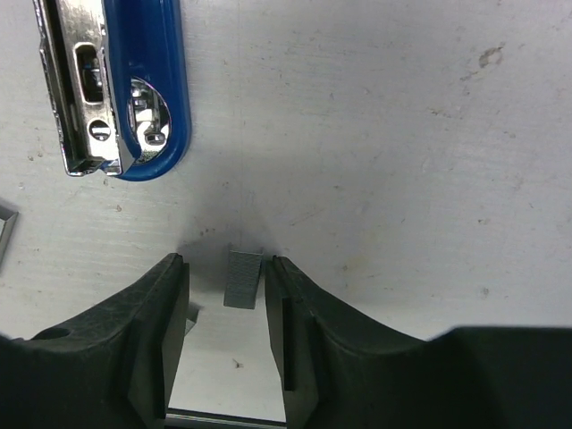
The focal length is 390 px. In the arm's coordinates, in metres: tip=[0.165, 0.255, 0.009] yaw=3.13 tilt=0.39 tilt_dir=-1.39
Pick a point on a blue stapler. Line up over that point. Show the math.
Blue stapler: at (112, 51)
Where the gripper would land: (226, 261)
Gap right in the image: about -0.026 m
Gap up in the image: about 0.077 m
Image right, in the arm's axes = (cos(yaw), sin(yaw)) = (cos(3.13), sin(3.13)) = (-1.000, 0.012)
Image up, in the arm's axes = (-sin(yaw), cos(yaw)) = (-0.012, -1.000)
Move = gap right * image right + gap up * image up = -0.026 * (-1.000, 0.012) + 0.077 * (-0.012, -1.000) = (0.025, -0.077) m
New position = tip + move = (0.165, 0.255) + (0.025, -0.077) = (0.190, 0.178) m
Length of the move = sqrt(0.025^2 + (-0.077)^2) = 0.081 m
Lined up before moving (within 0.02 m)? 0.081 >= 0.02, so no
